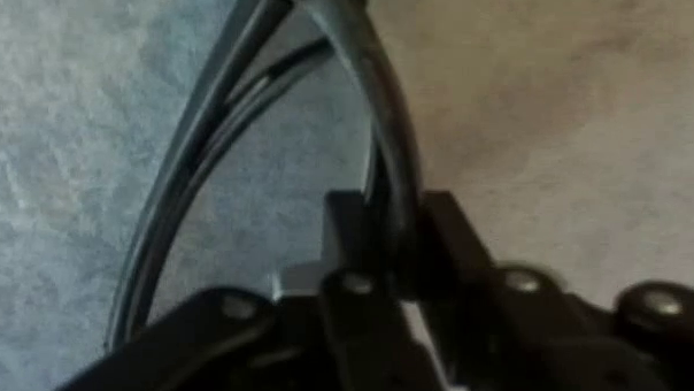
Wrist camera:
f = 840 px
deeper of pixel (236, 121) and pixel (348, 380): pixel (236, 121)
range to pixel (342, 46): 14.5 cm
pixel (475, 183) to pixel (348, 380) dist: 11.1 cm
pixel (501, 202) z distance from camera: 21.0 cm
est. distance pixel (245, 188) to pixel (98, 139): 3.5 cm
